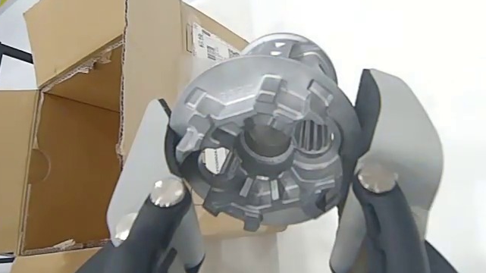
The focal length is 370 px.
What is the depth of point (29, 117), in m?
0.511
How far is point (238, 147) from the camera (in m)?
0.111
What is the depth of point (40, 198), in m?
0.487
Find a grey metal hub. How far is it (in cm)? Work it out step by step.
Position in the image: (274, 107)
Endpoints: (229, 59), (306, 220)
Apparent size = sqrt((306 - 229)^2 + (220 - 59)^2) = 178 px
True size: about 5.4 cm
Depth = focal length * true size / apparent size = 370 * 5.4 / 178 = 11.2 cm
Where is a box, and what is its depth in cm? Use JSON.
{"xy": [25, 167], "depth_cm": 48.7}
